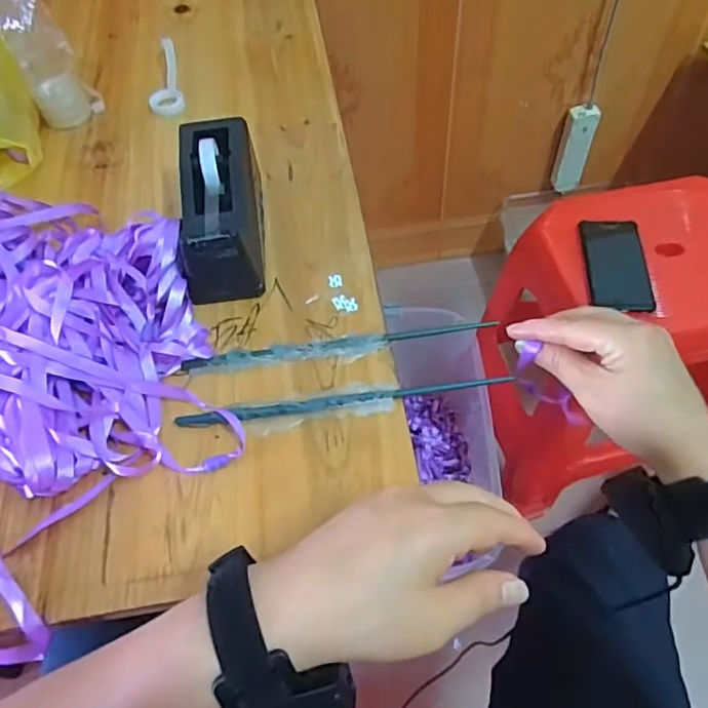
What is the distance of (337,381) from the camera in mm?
420

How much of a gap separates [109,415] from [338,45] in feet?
2.610

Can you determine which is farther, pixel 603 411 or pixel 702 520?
pixel 603 411

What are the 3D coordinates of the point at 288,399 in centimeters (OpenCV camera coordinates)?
(-4.6, 3.3, 41.0)

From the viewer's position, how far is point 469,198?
1.281m

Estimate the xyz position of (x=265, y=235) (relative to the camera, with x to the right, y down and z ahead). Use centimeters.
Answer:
(-7.7, -10.3, 49.8)

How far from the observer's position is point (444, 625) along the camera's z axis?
0.267 meters

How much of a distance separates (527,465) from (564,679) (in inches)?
21.52

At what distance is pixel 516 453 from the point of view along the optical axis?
3.390ft

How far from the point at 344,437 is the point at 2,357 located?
249 mm

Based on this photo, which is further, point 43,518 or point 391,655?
point 43,518

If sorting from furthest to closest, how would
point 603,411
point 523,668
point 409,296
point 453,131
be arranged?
point 409,296, point 453,131, point 523,668, point 603,411

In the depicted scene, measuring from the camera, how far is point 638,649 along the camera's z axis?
505 millimetres

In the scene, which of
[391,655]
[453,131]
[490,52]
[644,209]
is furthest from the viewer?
[453,131]

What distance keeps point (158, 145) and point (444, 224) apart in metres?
0.852

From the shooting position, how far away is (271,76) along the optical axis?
2.101 ft

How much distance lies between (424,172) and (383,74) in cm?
23.4

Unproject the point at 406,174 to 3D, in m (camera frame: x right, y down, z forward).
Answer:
(0.107, -0.363, 1.164)

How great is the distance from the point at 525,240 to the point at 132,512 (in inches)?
28.50

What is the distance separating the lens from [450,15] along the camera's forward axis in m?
0.951

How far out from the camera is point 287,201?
1.726 ft

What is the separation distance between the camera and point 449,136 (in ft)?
3.744

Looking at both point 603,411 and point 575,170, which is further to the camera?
point 575,170
